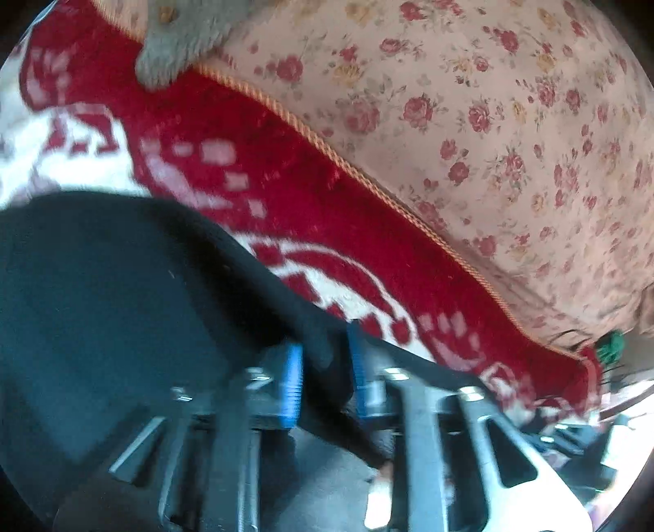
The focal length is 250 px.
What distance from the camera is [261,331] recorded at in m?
0.111

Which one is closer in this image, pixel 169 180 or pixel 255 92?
pixel 169 180

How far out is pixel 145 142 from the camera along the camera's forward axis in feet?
0.436

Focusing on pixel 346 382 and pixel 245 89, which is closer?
pixel 346 382

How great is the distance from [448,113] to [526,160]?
4.05 inches

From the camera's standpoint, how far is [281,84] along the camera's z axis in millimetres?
170

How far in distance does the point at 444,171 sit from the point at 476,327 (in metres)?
0.171

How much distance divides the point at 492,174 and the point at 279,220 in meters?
0.202

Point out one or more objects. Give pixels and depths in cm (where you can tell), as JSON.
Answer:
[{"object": "grey fuzzy cloth", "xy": [180, 37]}, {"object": "floral sheet", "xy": [490, 123], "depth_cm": 16.5}, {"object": "pants", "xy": [103, 286]}]

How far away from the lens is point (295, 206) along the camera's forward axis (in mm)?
180

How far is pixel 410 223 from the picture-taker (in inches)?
9.18

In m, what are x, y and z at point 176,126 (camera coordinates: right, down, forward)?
(-0.113, -0.109, 0.147)

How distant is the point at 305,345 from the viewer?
0.110 meters

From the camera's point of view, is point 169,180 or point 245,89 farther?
point 245,89

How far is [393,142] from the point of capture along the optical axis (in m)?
0.191

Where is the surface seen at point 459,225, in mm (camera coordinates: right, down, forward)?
(138, -43, 227)

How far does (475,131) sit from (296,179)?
6.57 inches

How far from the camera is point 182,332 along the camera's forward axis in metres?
0.097
